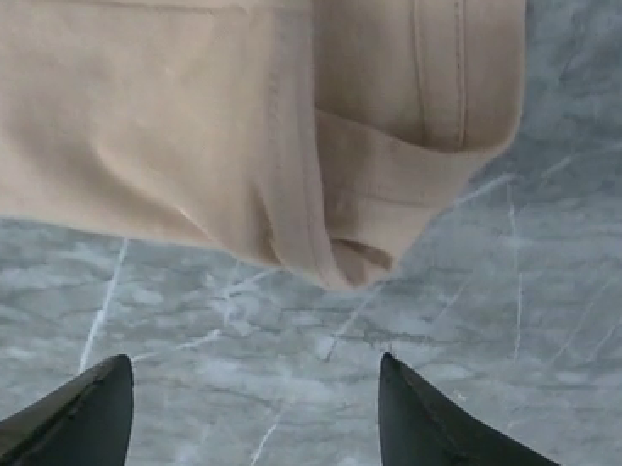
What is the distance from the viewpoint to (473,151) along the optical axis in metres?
0.171

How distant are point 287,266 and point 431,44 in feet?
0.218

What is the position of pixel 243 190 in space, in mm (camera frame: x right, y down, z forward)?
(-18, -11, 173)

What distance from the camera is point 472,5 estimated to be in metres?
0.157

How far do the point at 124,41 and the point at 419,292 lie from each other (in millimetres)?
110

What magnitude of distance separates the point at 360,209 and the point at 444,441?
9.0 centimetres

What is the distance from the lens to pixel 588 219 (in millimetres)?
186

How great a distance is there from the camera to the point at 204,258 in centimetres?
20.6

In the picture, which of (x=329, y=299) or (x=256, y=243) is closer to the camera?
(x=256, y=243)

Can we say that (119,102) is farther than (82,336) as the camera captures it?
No

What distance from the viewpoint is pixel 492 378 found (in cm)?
22.5

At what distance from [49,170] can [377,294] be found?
0.104 meters

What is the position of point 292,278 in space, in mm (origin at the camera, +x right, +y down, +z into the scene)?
(-6, 14, 207)

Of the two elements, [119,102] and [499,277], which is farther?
[499,277]

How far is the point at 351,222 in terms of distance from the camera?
17.8cm

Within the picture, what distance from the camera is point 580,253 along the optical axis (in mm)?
193

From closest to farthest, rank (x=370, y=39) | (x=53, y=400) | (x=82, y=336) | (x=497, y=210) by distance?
(x=53, y=400) < (x=370, y=39) < (x=497, y=210) < (x=82, y=336)

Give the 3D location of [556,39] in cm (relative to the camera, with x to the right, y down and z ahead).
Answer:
(5.6, -4.4, 16.0)

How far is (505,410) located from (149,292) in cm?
13.0

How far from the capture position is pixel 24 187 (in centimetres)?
19.3

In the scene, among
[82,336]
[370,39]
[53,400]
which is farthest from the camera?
[82,336]

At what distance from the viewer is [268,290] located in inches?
8.33

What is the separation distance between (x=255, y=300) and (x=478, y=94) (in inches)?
3.67
